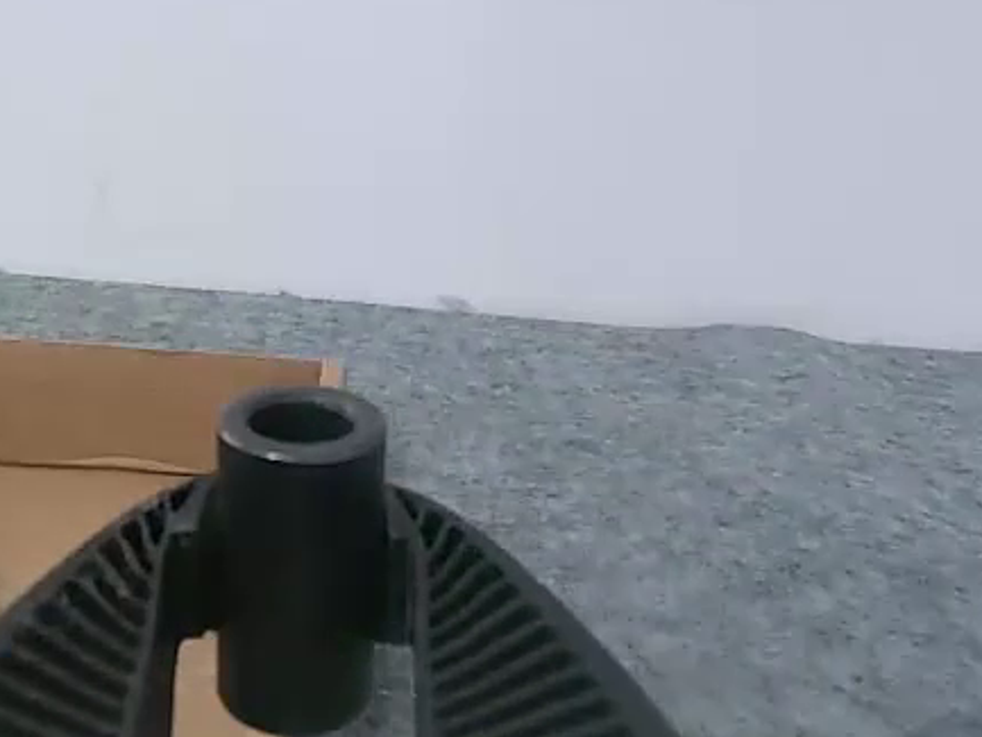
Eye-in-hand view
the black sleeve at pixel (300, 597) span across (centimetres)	2.0
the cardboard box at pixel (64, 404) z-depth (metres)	0.291
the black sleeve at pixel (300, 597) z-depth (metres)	0.112
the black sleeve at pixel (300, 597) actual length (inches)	1.5
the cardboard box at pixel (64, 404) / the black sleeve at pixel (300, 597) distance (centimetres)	19.5
